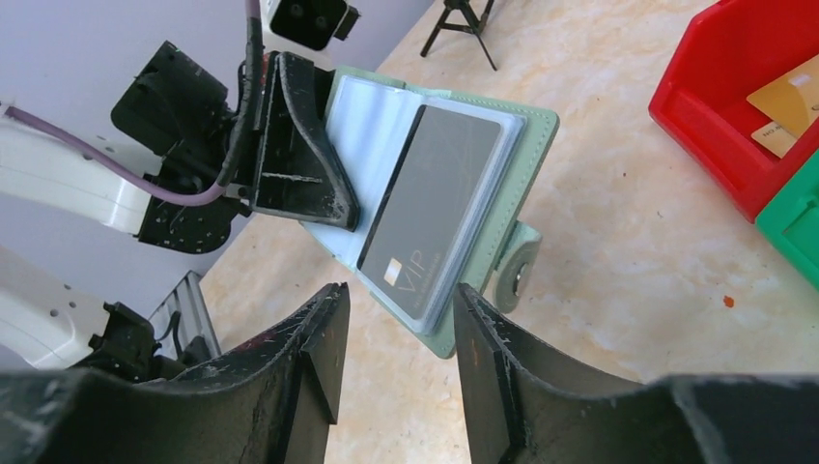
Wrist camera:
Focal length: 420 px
(1) Moving straight at a fixed speed, which of the tan card at (794,92) or the dark grey card marked VIP at (435,198) would take the camera fewer seconds to touch?
Solution: The dark grey card marked VIP.
(2) Poking the dark grey card marked VIP at (435,198) so it drifts away from the tan card at (794,92): left or right side, as the camera sees it?
Solution: Right.
(3) Suppose the picture is rotated 180 degrees. Which side of the gripper would the tan card at (794,92) then be on, left or right?
Solution: Left.
(4) Suppose a cable pulls the tan card at (794,92) and the dark grey card marked VIP at (435,198) toward the lens at the same speed. Does the dark grey card marked VIP at (435,198) arrive first?
Solution: Yes.
